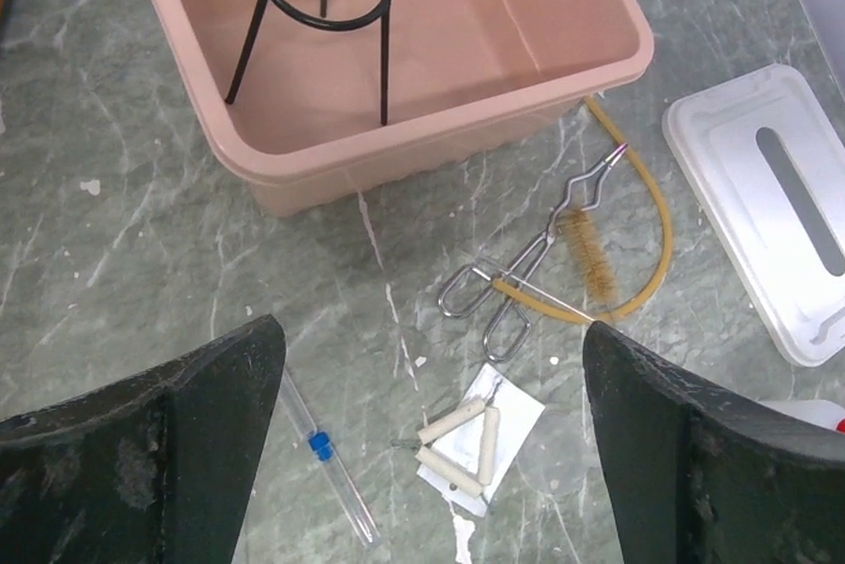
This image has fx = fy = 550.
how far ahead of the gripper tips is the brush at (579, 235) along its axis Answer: 23.0 cm from the fingertips.
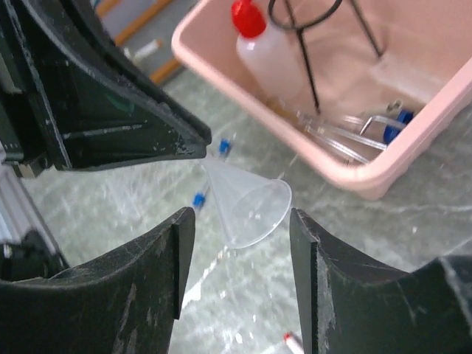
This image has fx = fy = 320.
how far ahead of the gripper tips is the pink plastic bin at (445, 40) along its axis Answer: 23.5 cm from the fingertips.
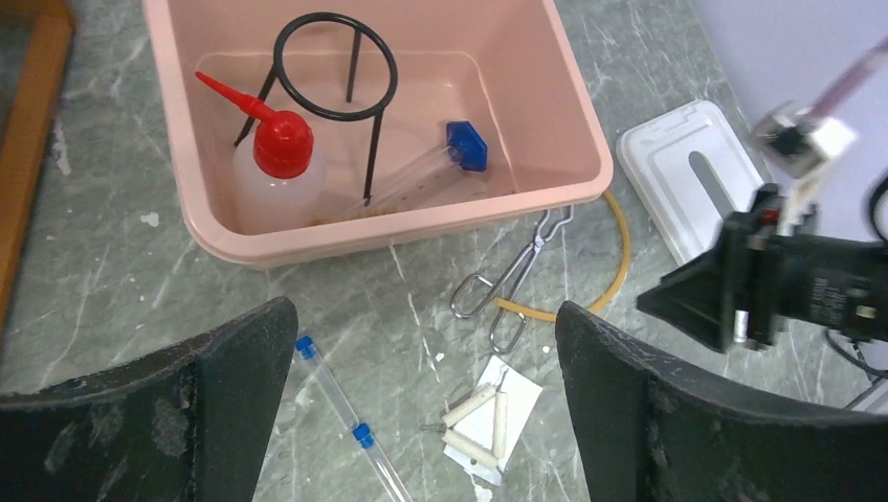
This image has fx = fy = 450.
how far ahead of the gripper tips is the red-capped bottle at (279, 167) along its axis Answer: 12.6 cm from the fingertips.
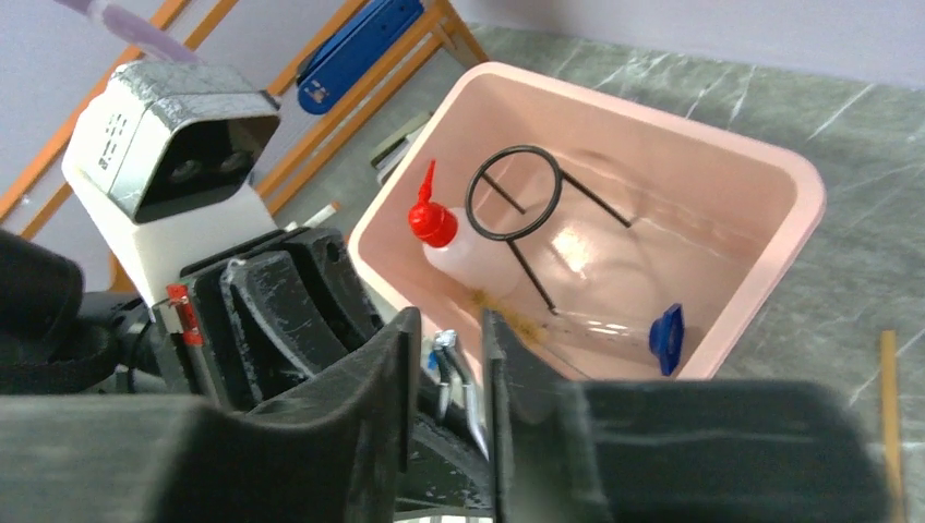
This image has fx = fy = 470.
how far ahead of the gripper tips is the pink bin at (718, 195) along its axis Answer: 16.6 cm from the fingertips.
